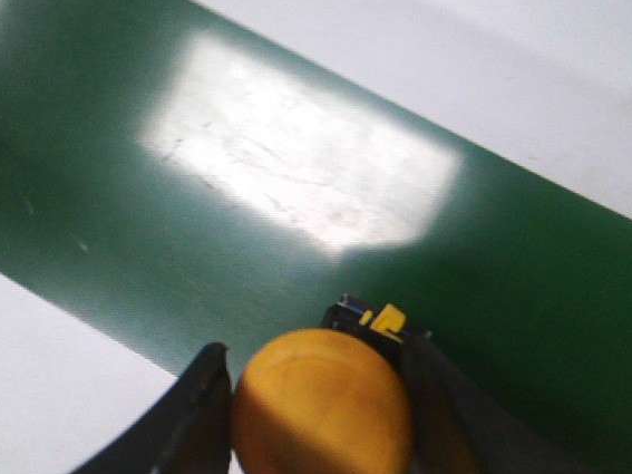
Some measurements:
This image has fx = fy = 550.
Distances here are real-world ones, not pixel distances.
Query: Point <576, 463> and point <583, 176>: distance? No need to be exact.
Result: Roughly 0.25 metres.
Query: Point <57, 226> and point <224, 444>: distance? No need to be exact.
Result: Roughly 0.19 metres.
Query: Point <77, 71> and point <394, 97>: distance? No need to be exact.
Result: Roughly 0.16 metres.
